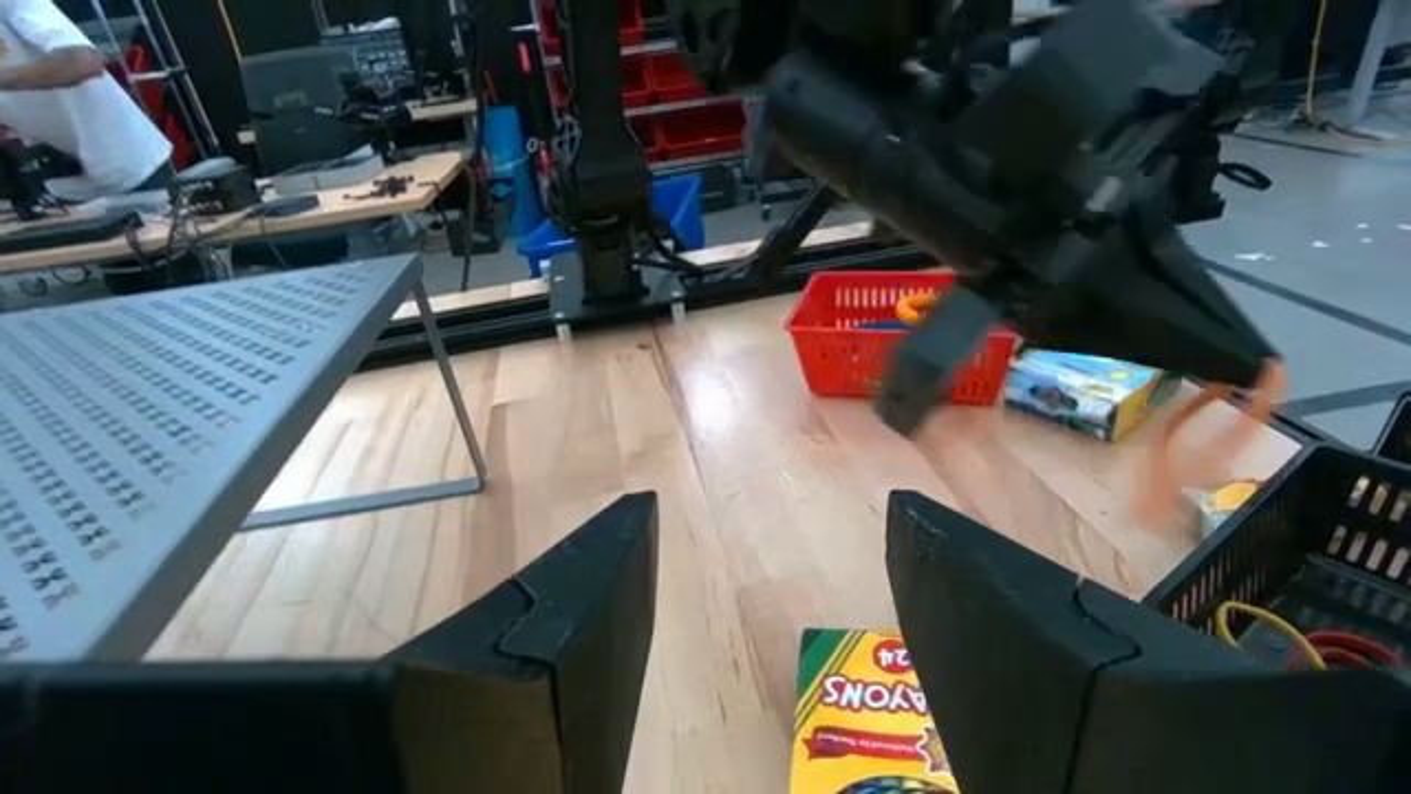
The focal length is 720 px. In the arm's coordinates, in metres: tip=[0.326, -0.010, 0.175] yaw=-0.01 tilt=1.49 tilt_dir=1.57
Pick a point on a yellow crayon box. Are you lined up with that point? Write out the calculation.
Yellow crayon box: pixel (876, 706)
Going straight down, the gripper lands: below the image
Offset right in the image ≈ 0.024 m
Offset up in the image ≈ 0.097 m
Image right, in the arm's axes = (cos(yaw), sin(yaw)) = (cos(-0.01), sin(-0.01)) = (1.000, -0.010)
Image up, in the arm's axes = (-sin(yaw), cos(yaw)) = (0.010, 1.000)
Move = offset right × image right + offset up × image up = 0.024 × (1.000, -0.010) + 0.097 × (0.010, 1.000) = (0.025, 0.097) m
New position = tip + move = (0.326, -0.010) + (0.025, 0.097) = (0.351, 0.087) m
Distance to move = √(0.025² + 0.097²) = 0.100 m
Lined up (within 0.02 m)? 0.100 ≥ 0.02, so no
